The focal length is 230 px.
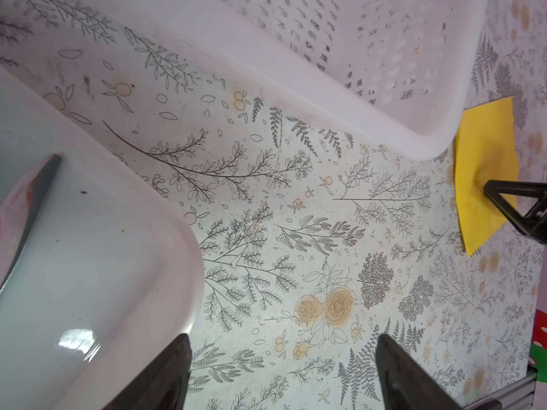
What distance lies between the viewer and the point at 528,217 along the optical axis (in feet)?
0.935

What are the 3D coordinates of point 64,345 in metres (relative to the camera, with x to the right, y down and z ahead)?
(-0.132, 0.083, 0.148)

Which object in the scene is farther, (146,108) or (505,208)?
(505,208)

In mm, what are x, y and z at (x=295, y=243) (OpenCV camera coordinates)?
(21, 35, 217)

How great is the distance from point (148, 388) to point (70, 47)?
7.18 inches

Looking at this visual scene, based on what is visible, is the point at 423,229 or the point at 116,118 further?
the point at 423,229

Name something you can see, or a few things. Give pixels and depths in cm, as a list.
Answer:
- napkin [481,141]: 35.0 cm

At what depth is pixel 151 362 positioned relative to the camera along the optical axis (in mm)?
76

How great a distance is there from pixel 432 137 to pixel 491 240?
1.309ft

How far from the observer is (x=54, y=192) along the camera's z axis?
0.144m

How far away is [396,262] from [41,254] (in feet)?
1.072

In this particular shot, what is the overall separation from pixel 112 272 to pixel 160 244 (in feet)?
0.107

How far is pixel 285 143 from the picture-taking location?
209mm

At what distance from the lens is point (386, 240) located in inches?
10.60

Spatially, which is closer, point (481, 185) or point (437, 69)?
point (437, 69)

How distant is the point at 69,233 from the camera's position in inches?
5.82

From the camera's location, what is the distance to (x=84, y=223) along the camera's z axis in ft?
0.494

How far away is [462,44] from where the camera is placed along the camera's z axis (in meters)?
0.140
